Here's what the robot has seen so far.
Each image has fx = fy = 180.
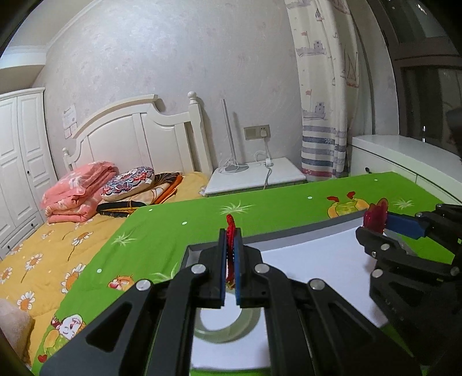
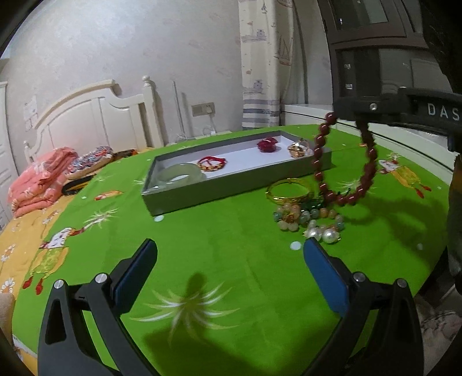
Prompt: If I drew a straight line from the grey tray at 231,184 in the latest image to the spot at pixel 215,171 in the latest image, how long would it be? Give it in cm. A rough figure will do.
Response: Around 9 centimeters

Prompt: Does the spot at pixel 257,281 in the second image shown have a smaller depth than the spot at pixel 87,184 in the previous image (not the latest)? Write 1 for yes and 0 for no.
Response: 1

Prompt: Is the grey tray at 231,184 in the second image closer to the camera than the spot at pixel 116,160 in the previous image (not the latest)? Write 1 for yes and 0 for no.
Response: 1

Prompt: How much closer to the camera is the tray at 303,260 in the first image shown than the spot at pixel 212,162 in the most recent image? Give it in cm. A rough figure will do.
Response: 13 centimeters

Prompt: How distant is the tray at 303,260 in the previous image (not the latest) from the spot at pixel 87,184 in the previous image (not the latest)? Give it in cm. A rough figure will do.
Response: Around 127 centimeters

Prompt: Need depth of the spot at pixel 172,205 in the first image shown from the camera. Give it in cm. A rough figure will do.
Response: Around 44 centimeters

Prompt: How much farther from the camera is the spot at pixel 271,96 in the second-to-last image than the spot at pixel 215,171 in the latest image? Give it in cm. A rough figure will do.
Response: 74 centimeters

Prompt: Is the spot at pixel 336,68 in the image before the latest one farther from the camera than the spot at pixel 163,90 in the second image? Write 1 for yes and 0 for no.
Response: 0

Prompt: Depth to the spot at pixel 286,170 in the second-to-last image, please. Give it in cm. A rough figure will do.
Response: Around 94 centimeters

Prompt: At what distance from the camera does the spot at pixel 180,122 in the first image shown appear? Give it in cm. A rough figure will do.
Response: Around 110 centimeters

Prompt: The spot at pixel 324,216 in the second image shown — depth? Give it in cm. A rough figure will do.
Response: Around 17 centimeters

